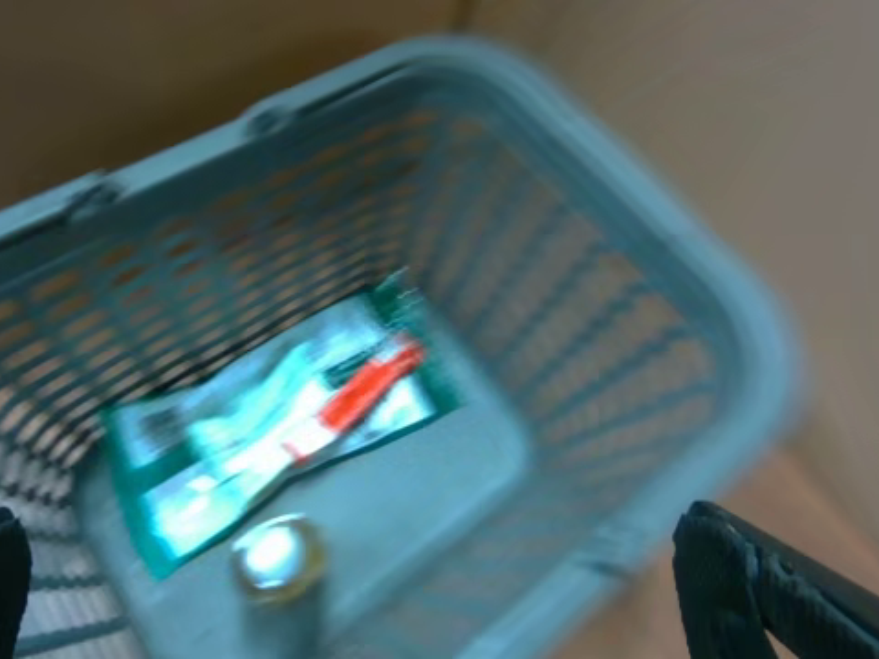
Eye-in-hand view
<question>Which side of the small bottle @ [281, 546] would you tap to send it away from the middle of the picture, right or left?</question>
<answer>right</answer>
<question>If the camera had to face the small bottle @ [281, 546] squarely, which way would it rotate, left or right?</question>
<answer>left</answer>
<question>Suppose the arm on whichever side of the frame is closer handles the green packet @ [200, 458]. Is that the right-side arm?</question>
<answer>no</answer>
